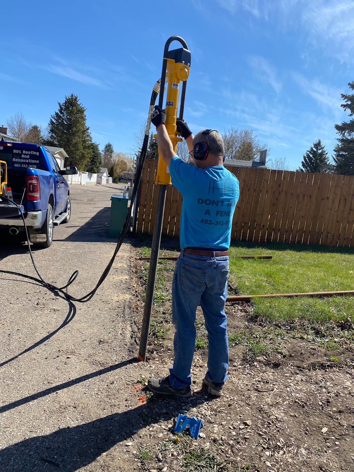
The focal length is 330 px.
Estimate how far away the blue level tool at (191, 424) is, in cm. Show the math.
Edge pixels: (176, 418), (202, 426)
Physical span parallel to the image plane ≈ 19.2 cm
Span in the image = sqrt((202 - 176)^2 + (426 - 418)^2) = 27 px
Depth = focal length * physical span / span in the image = 330 * 19.2 / 27 = 234.7 cm
